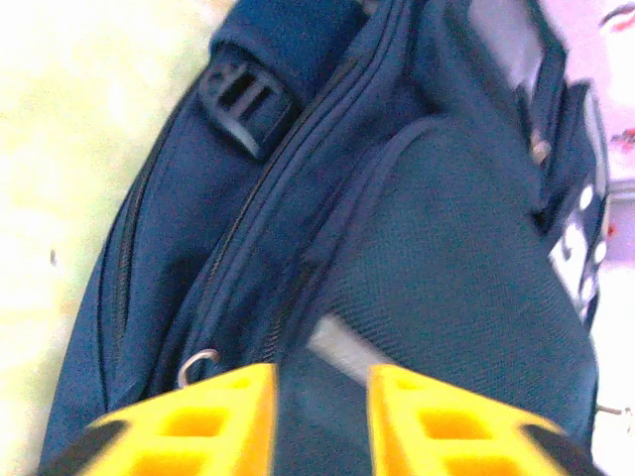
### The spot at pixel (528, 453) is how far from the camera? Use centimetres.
5.6

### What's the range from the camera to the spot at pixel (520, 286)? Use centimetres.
19.0

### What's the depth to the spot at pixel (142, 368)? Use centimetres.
13.9

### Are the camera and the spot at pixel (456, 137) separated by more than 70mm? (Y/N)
Y

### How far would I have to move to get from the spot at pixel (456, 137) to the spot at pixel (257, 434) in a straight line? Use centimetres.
14.6

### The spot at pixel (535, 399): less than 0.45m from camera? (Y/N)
Y

